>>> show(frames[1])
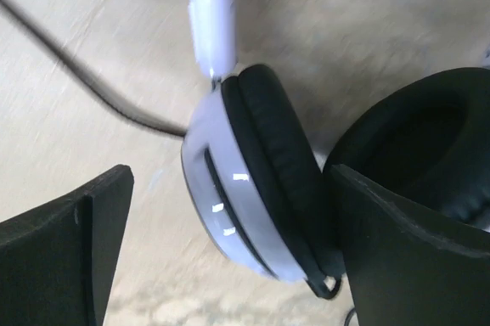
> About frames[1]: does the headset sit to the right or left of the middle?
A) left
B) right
B
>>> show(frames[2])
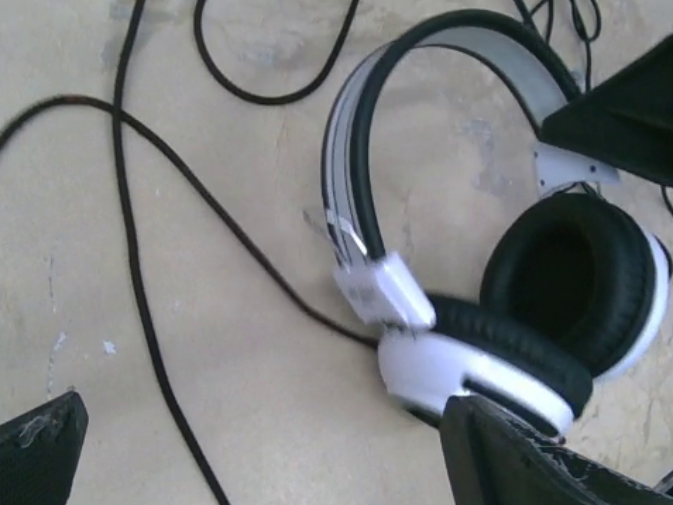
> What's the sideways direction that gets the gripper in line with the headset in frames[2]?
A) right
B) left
A
